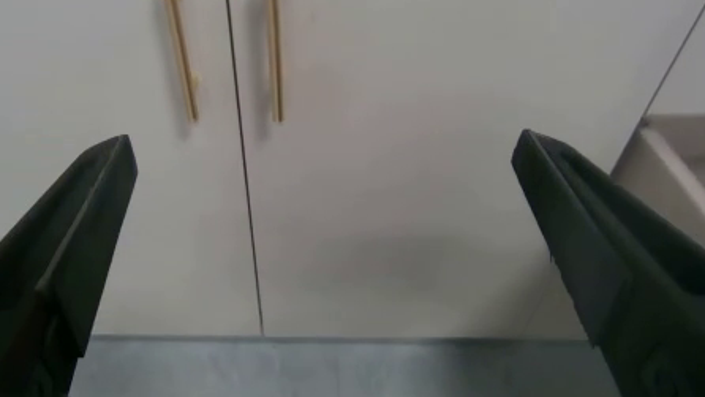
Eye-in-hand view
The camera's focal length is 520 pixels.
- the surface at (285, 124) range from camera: 51.8 centimeters
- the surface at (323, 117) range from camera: 51.8 centimeters
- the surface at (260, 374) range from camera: 90.8 centimeters
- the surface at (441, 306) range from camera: 80.0 centimeters
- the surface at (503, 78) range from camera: 50.5 centimeters
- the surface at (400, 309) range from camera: 80.1 centimeters
